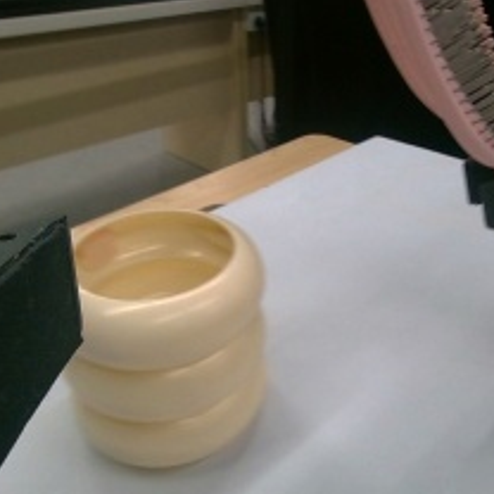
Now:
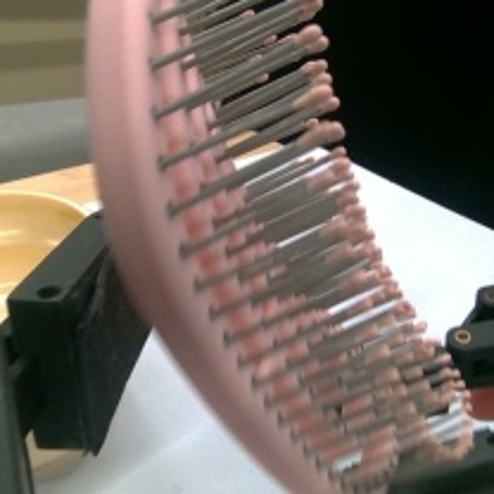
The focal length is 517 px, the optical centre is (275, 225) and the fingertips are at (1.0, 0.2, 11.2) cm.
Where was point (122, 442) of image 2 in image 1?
[273, 430]
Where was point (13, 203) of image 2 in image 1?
[148, 221]
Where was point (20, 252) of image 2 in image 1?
[164, 265]
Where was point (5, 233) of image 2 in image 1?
[146, 250]
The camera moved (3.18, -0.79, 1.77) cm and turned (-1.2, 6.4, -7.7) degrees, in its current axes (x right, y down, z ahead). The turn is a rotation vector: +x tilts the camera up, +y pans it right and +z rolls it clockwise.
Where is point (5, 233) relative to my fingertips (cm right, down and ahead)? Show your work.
Match in image 1: (146, 250)
Lens distortion: small
Corrected for the turn = (146, 250) rotated by (1.2, -6.4, 7.7) degrees = (81, 218)
Parallax in x = 81 − 5 = 76 px
Pixels from centre = 81 − 275 = -194 px
Depth = (focal length × move right − pixels from centre × move ahead) / parallax = (517 × 3.18 − (-194) × 1.77) / 76 = (1644.06 − (-343.38)) / 76 = 1987.44 / 76 = 26.2 cm
Right of the camera = (x − centre x) × depth / focal length = (5 − 275) × 26.2 / 517 = -13.7 cm
Down from the camera = (y − centre y) × depth / focal length = (233 − 225) × 26.2 / 517 = 0.4 cm
Offset = (right, down, depth) − fingertips = (-13.7, 0.4, 26.2) − (1.0, 0.2, 11.2) = (-14.7, 0.2, 15.0) cm
Is that point where the fingertips would close? no
